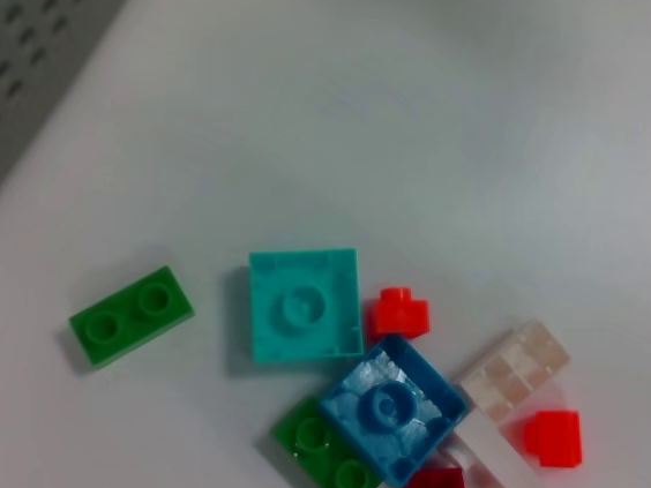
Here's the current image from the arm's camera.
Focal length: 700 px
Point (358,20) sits 9.2 inches from the camera.
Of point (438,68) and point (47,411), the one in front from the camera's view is point (47,411).
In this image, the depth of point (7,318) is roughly 7.9 inches.
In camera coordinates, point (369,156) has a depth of 8.8 inches.
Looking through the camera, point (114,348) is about 7.7 inches away.
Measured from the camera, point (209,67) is 8.8 inches away.
